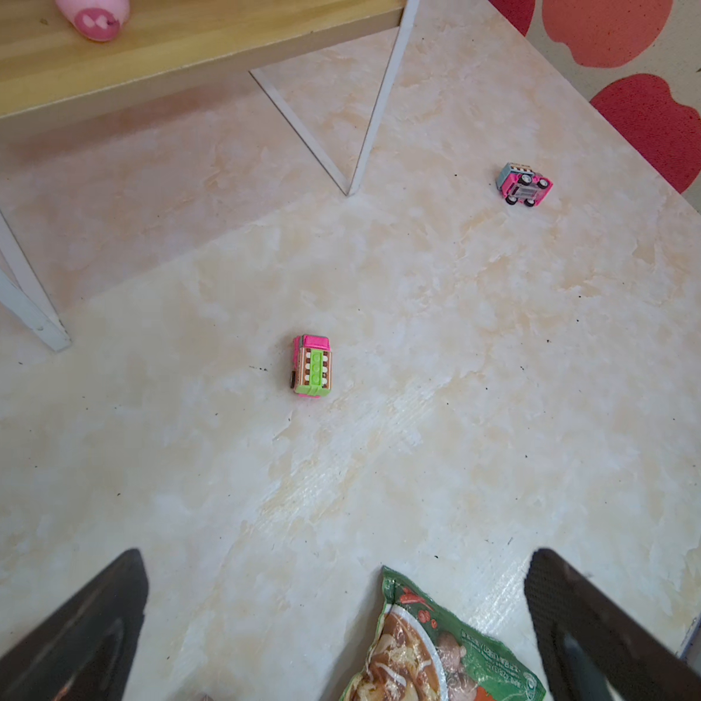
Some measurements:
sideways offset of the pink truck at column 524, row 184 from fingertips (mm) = right by 205
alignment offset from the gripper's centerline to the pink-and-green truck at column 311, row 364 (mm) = left by 17 / down by 55
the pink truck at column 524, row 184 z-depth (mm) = 424
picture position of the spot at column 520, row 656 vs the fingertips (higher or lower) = lower
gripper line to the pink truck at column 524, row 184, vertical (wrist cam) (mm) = up by 40
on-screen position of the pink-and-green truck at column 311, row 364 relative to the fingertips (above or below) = above
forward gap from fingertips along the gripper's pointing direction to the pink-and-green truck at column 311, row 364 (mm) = 189
